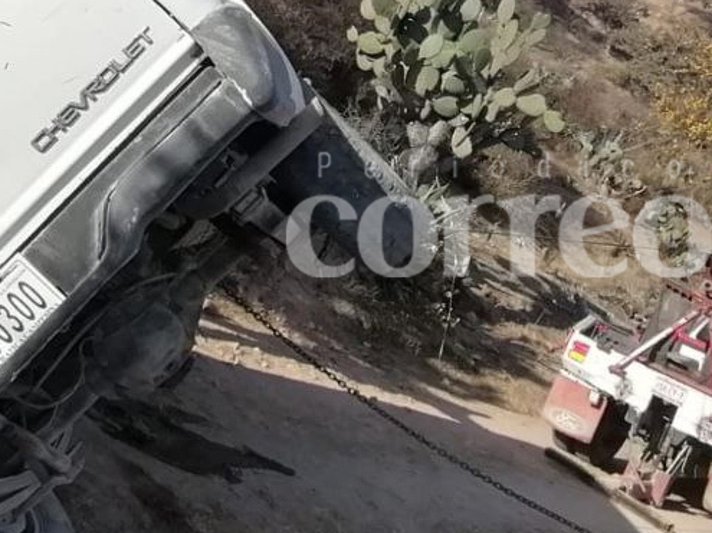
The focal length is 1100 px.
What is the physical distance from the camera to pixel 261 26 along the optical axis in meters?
3.58

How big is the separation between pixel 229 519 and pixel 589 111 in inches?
846

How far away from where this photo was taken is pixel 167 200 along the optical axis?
11.1 ft

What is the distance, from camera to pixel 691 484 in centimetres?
960

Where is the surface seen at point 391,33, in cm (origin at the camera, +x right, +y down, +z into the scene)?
(41, -259, 1219)

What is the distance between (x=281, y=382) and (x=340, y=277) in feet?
9.72

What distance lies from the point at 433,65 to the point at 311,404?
16.0 feet

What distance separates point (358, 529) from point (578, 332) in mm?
3807

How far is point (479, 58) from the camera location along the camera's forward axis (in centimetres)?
1183

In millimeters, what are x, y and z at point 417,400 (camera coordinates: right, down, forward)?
(583, 1236, 10255)

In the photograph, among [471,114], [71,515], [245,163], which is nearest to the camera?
[245,163]

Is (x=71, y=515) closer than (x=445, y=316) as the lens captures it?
Yes

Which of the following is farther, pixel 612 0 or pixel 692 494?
pixel 612 0

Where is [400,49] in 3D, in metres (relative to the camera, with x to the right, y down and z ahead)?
(0.50, -2.42, 12.18)

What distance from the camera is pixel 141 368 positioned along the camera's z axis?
400cm

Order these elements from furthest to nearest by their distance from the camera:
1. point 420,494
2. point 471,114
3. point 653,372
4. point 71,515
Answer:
1. point 471,114
2. point 653,372
3. point 420,494
4. point 71,515

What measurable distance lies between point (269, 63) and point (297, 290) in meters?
7.65

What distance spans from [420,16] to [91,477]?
325 inches

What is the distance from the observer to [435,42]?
1188 centimetres

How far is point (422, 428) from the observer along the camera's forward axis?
30.3 feet

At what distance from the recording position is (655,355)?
372 inches

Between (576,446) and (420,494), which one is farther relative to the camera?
(576,446)

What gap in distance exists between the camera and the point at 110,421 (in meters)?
6.07
